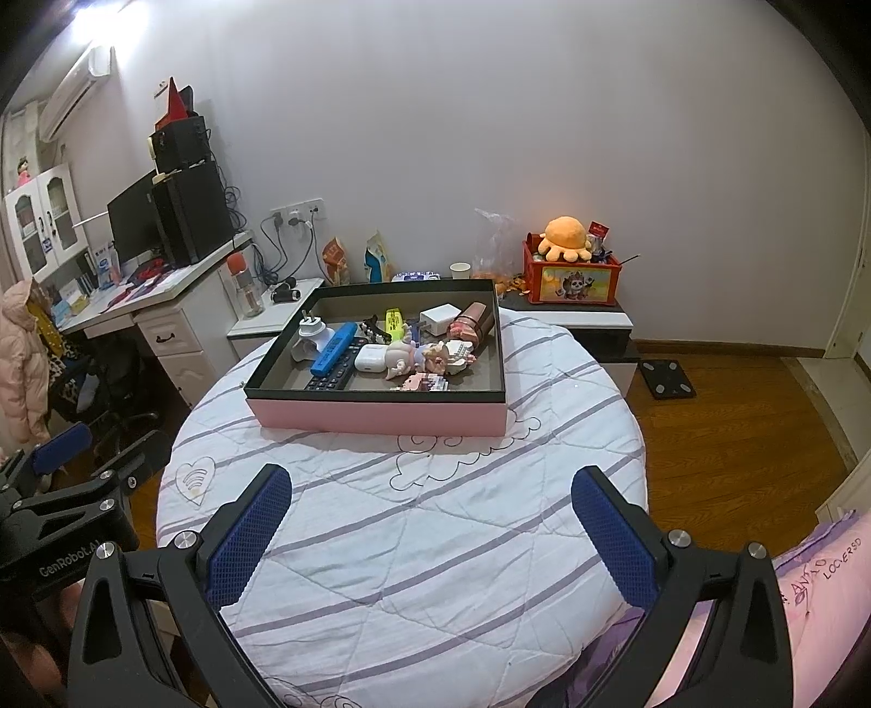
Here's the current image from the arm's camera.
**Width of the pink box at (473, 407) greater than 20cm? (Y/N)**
Y

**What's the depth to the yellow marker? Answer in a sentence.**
From where the picture was taken, the yellow marker is about 45.9cm away.

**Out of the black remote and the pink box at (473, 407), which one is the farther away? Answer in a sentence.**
As for the black remote and the pink box at (473, 407), the farther away is the black remote.

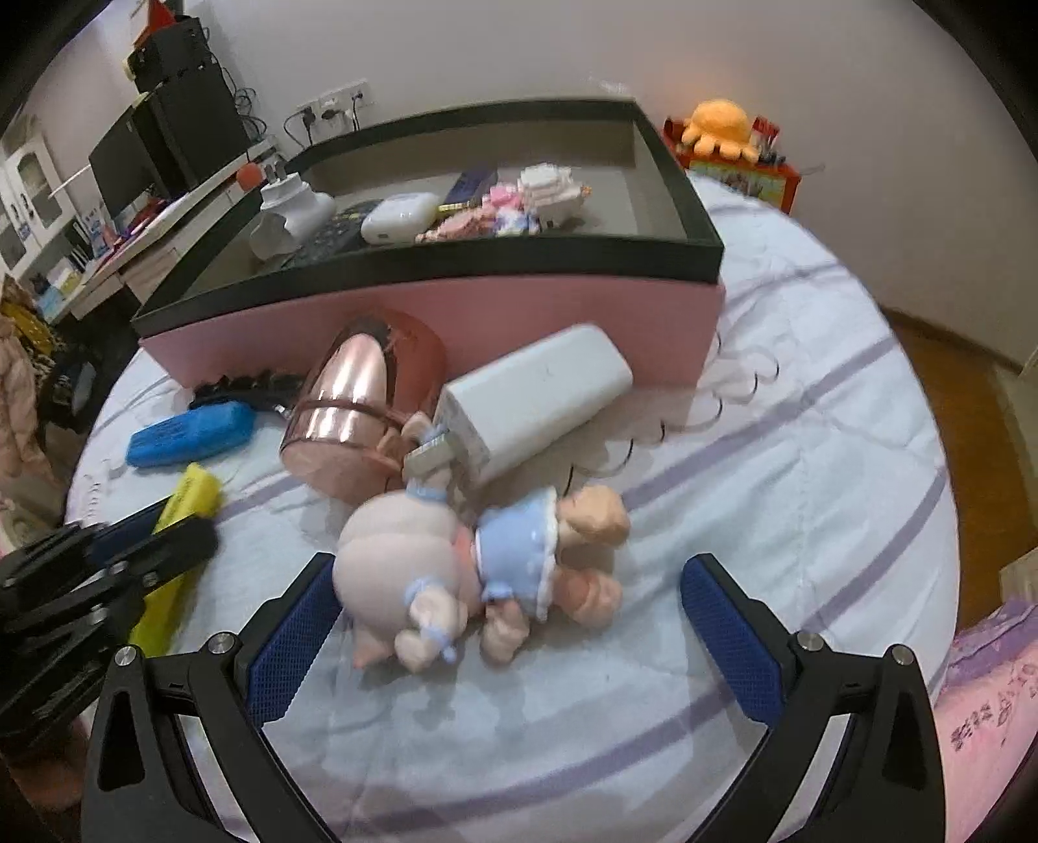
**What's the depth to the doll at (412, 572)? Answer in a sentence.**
From where the picture was taken, the doll at (412, 572) is about 8.4cm away.

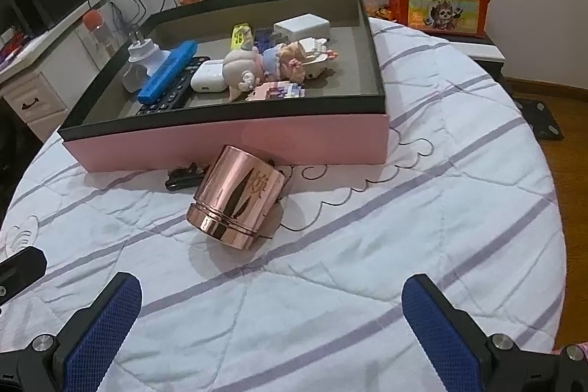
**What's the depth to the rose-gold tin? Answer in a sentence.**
From where the picture was taken, the rose-gold tin is about 17.6cm away.

